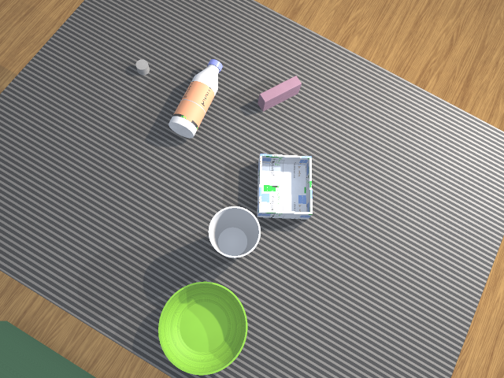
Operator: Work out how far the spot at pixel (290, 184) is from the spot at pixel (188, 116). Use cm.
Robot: 24.7cm
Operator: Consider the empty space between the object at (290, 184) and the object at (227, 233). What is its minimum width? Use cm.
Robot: 3.3cm
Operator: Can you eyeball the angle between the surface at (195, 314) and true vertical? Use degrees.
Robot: 90°
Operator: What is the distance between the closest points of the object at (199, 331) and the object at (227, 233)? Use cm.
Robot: 5.0cm
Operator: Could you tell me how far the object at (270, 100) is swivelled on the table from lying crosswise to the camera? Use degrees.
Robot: 31°
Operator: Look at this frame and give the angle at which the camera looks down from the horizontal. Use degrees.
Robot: 72°
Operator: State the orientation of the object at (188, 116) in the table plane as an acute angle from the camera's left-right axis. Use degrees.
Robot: 67°
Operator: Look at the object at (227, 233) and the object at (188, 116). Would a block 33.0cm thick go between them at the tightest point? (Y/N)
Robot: N
